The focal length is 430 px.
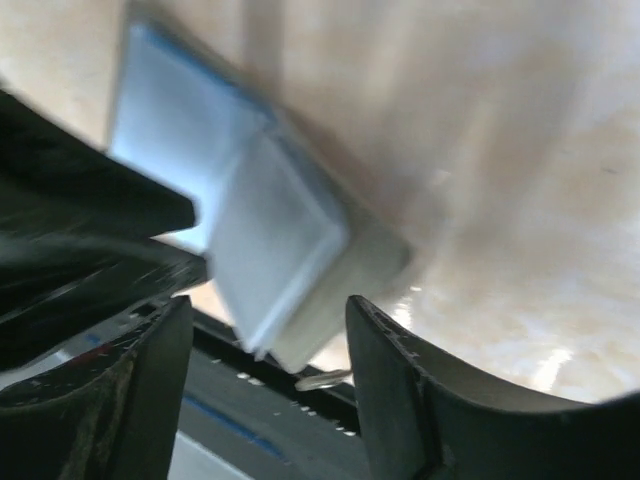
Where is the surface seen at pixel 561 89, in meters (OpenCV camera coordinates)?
(0.068, -0.042, 0.128)

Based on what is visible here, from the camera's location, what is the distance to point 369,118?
0.516 ft

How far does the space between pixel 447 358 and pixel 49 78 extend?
0.254 metres

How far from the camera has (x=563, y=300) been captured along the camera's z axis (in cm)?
15.7

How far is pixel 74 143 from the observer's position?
5.61 inches

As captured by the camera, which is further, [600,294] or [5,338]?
[600,294]

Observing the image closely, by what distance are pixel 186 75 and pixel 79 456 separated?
160mm

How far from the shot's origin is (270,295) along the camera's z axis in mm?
183

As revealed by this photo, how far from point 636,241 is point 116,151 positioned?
0.231m

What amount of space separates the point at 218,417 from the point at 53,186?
0.762 ft

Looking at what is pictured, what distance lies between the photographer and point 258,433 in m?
0.302

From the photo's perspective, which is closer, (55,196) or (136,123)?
(55,196)

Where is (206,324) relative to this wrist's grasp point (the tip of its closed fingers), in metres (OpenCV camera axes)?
(-0.057, 0.034, 0.131)

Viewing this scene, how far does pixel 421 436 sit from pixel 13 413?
61 mm

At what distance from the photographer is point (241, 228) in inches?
7.49

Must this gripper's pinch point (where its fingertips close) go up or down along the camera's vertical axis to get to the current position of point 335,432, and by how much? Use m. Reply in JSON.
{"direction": "down", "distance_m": 0.094}

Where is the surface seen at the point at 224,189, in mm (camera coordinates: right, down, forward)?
(-44, -23, 195)

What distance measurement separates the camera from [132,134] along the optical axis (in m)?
0.213

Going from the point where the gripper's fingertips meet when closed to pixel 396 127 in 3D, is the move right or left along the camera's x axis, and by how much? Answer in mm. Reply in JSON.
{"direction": "right", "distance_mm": 44}

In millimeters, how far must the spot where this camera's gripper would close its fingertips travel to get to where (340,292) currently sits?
55

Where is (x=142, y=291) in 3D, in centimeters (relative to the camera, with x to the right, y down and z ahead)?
(-6.4, 1.9, 15.1)

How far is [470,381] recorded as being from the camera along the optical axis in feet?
0.264

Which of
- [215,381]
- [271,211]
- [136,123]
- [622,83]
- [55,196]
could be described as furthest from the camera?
[215,381]

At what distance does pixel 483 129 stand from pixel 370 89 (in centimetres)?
4.0

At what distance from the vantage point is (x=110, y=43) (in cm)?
19.7

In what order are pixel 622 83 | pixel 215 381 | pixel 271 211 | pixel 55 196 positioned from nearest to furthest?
pixel 622 83, pixel 55 196, pixel 271 211, pixel 215 381

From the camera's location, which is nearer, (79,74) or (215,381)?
(79,74)
